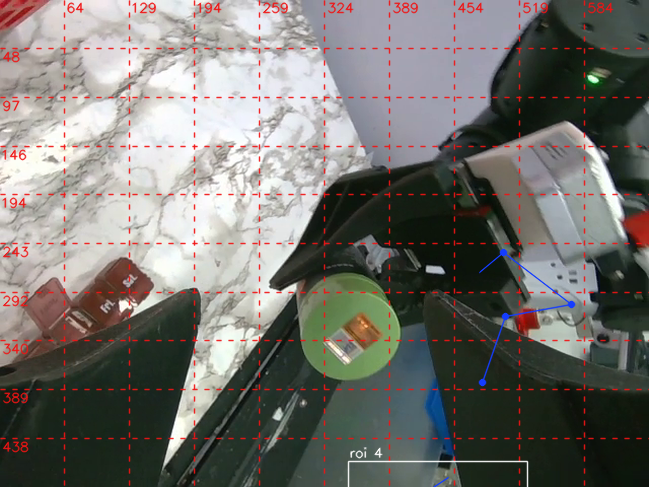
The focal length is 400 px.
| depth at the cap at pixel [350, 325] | 0.19 m |
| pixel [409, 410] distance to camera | 0.75 m |
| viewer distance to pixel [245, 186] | 0.50 m |
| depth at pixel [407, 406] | 0.75 m |
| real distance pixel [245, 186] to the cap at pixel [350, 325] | 0.35 m |
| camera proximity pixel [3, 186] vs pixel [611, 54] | pixel [611, 54] |
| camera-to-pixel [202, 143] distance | 0.45 m |
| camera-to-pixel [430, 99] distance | 0.69 m |
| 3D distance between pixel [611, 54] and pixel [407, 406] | 0.69 m |
